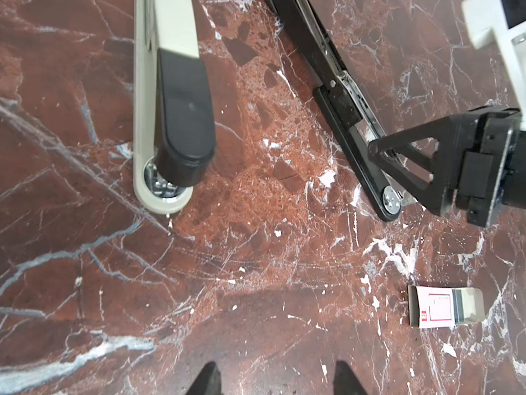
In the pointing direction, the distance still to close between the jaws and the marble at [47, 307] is 6.1 cm.
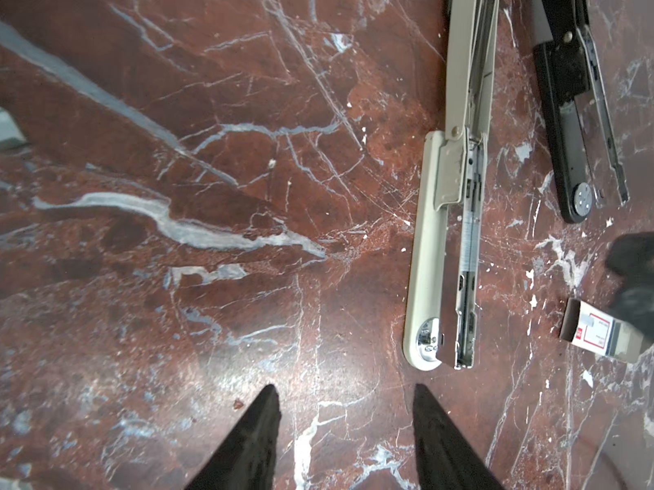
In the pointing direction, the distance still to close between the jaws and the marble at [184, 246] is 5.8 cm.
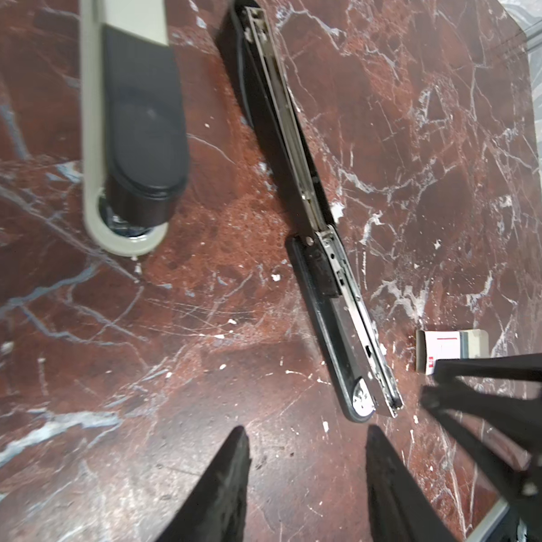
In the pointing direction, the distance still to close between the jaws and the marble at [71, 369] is 4.8 cm.
